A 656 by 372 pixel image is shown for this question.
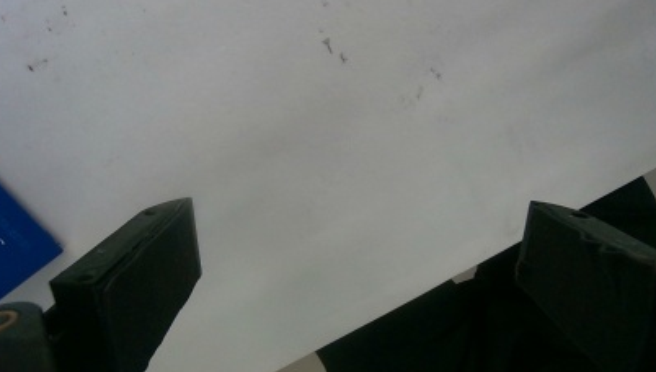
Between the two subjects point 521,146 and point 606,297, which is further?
point 521,146

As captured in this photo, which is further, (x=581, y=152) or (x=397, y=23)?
(x=581, y=152)

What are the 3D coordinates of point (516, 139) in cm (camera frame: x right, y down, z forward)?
(11.1, -2.7, 21.0)

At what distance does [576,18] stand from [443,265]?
158 mm

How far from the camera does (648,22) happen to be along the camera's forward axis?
7.86 inches

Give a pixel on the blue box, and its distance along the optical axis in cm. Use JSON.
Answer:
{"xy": [0, 239], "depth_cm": 15.9}

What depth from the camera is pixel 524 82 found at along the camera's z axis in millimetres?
200

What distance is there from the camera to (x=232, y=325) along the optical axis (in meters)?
0.221

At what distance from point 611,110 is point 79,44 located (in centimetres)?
29.2

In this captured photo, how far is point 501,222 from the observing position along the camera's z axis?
22.4 centimetres

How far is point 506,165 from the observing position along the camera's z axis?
0.213m

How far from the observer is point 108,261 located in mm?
65

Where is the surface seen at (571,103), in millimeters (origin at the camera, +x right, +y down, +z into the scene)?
(142, -48, 207)

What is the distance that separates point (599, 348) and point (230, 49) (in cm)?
17.8

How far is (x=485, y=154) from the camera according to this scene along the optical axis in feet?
0.688

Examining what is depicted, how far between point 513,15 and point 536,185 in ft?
0.327

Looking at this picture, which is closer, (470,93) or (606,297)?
(606,297)

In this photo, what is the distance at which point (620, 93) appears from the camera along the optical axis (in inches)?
8.24
